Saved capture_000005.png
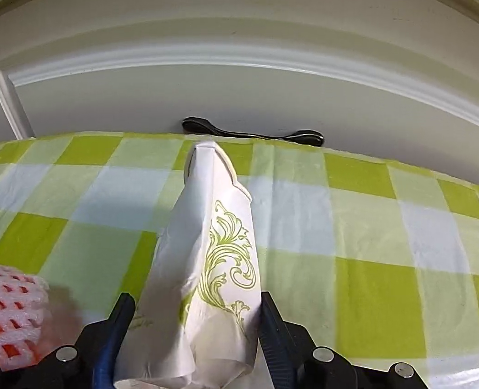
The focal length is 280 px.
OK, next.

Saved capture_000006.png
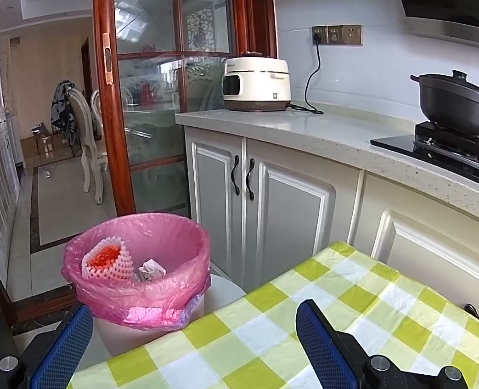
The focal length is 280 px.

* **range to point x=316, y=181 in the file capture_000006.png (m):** 0.66
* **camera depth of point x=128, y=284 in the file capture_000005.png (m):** 0.13
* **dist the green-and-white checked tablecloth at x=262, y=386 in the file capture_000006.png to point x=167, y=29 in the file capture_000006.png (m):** 1.30
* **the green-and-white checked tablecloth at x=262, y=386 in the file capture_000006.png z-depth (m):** 0.27
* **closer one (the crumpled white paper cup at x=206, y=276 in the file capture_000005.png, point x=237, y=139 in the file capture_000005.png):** crumpled white paper cup at x=206, y=276 in the file capture_000005.png
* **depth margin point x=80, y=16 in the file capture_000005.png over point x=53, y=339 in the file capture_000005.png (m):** 0.08
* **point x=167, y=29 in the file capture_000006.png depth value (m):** 1.09
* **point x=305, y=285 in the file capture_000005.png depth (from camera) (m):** 0.14
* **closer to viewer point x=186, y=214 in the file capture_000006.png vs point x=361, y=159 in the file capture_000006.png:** point x=361, y=159 in the file capture_000006.png
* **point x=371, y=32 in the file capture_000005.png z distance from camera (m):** 0.17
